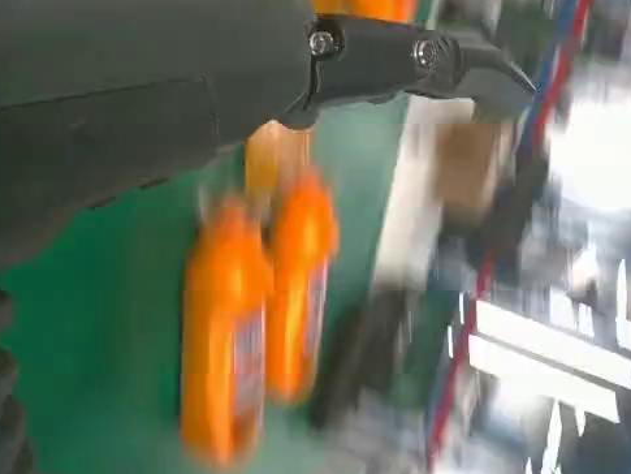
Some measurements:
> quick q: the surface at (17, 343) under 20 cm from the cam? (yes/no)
no
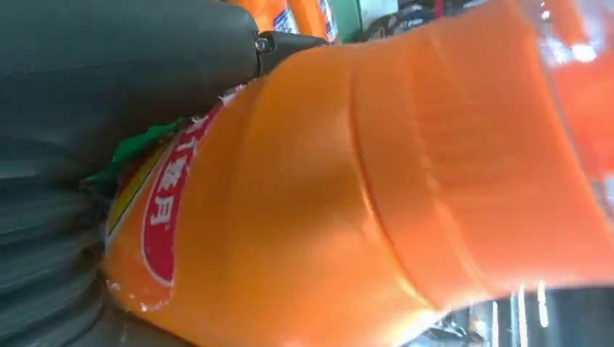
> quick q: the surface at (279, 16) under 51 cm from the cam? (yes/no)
yes
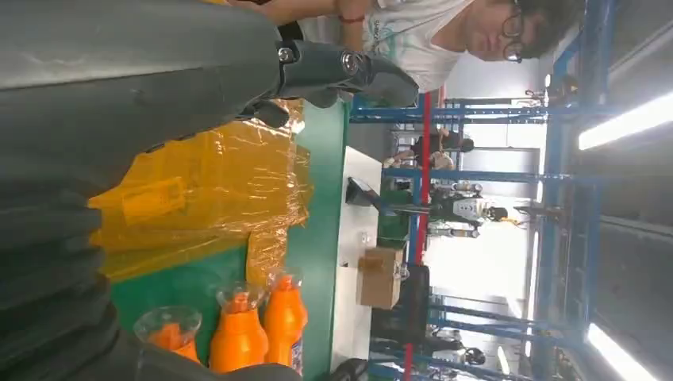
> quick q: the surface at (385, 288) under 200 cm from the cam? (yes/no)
yes
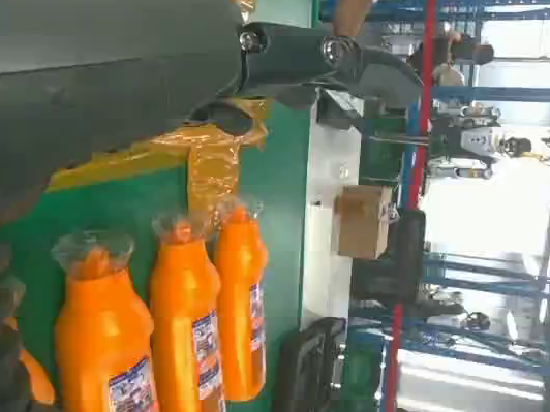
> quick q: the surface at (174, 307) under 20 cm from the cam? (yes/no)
no
